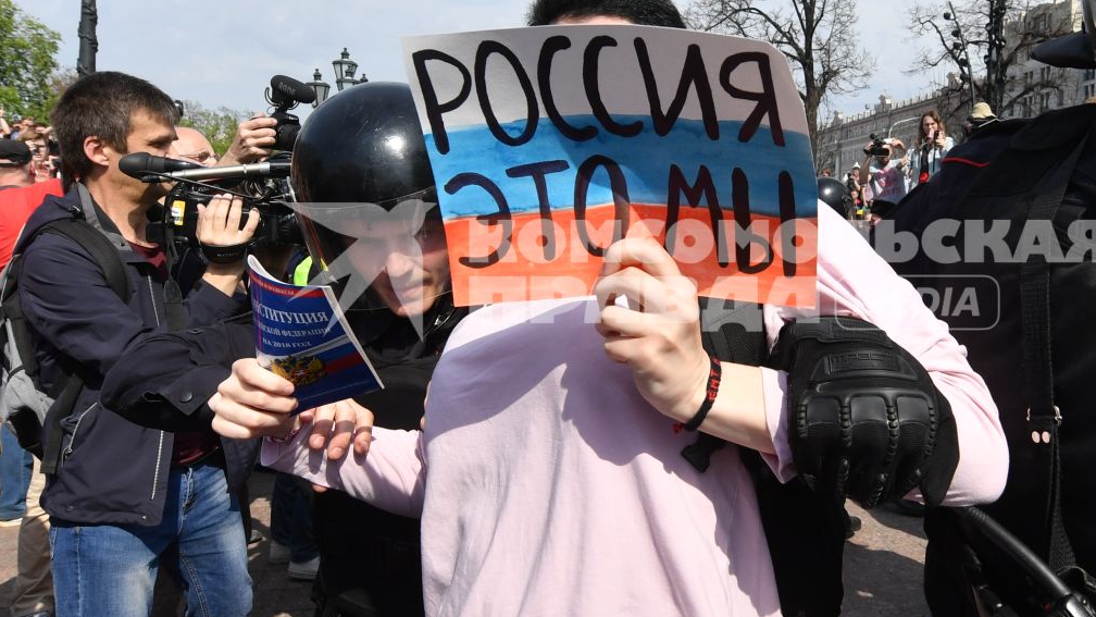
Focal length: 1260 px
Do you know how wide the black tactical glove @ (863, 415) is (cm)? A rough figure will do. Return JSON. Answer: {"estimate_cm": 11}
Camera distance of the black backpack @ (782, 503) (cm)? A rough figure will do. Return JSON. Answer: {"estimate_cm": 108}
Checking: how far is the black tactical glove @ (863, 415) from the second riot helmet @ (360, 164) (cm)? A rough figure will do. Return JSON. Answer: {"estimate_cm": 59}
